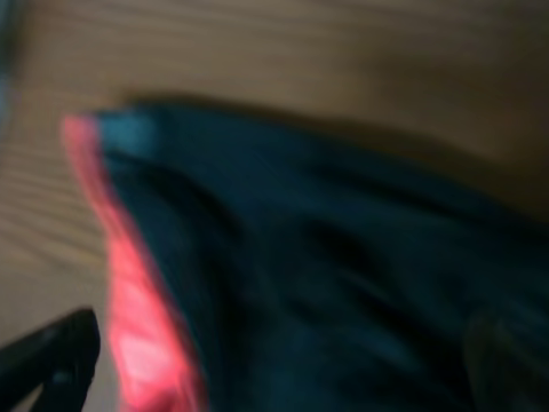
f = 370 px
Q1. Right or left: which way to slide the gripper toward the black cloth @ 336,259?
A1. Right for the black cloth @ 336,259.

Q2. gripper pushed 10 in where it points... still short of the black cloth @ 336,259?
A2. no

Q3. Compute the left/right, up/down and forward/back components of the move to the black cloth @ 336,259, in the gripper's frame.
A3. The gripper should go 1.4 in right, 2.5 in down and 5.4 in forward.

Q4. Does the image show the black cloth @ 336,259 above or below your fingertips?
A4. The black cloth @ 336,259 appears above the fingertips in the image.

